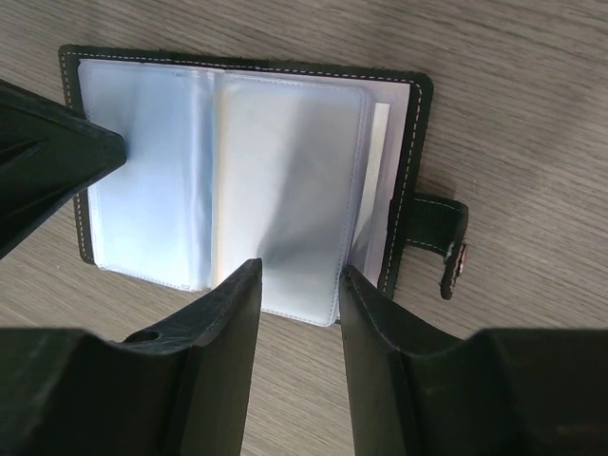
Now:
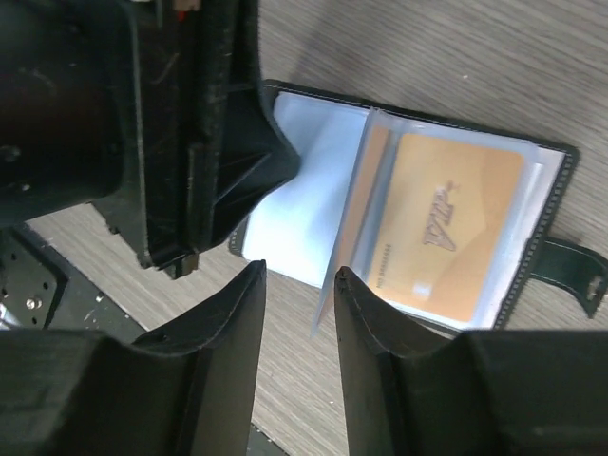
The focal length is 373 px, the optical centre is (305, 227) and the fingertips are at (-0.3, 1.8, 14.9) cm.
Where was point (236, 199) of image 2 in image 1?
[26, 203]
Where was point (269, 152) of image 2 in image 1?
[40, 141]
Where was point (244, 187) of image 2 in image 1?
[29, 188]
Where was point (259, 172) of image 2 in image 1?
[37, 165]
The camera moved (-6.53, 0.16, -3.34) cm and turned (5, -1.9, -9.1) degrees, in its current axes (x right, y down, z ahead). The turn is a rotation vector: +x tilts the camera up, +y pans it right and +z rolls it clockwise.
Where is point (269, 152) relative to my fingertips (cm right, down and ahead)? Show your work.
Match in image 1: (40, 141)
Lens distortion: small
Without the rotation = (40, 141) rotated by (-5, 1.9, 9.1) degrees = (77, 138)
Disparity in x = 77 - 269 = -192 px
Pixels from centre = 77 - 305 = -228 px
Depth = (focal length × move right - pixels from centre × move ahead) / disparity = (373 × (-6.53) - (-228) × (-3.34)) / (-192) = (-2435.69 - 761.52) / (-192) = -3197.21 / (-192) = 16.7 cm
Right of the camera = (x - centre x) × depth / focal length = (269 - 305) × 16.7 / 373 = -1.6 cm
Down from the camera = (y - centre y) × depth / focal length = (152 - 227) × 16.7 / 373 = -3.4 cm
From the fingertips = (right, down, depth) - fingertips = (-1.6, -3.4, 16.7) - (-0.3, 1.8, 14.9) = (-1.3, -5.2, 1.8) cm
Between the fingers? no
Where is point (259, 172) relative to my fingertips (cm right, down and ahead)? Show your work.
Match in image 1: (37, 165)
Lens distortion: small
Without the rotation = (37, 165) rotated by (-5, 1.9, 9.1) degrees = (69, 160)
Disparity in x = 69 - 259 = -190 px
Pixels from centre = 69 - 305 = -236 px
Depth = (focal length × move right - pixels from centre × move ahead) / disparity = (373 × (-6.53) - (-236) × (-3.34)) / (-190) = (-2435.69 - 788.24) / (-190) = -3223.93 / (-190) = 17.0 cm
Right of the camera = (x - centre x) × depth / focal length = (259 - 305) × 17.0 / 373 = -2.1 cm
Down from the camera = (y - centre y) × depth / focal length = (172 - 227) × 17.0 / 373 = -2.5 cm
From the fingertips = (right, down, depth) - fingertips = (-2.1, -2.5, 17.0) - (-0.3, 1.8, 14.9) = (-1.8, -4.3, 2.1) cm
Between the fingers? no
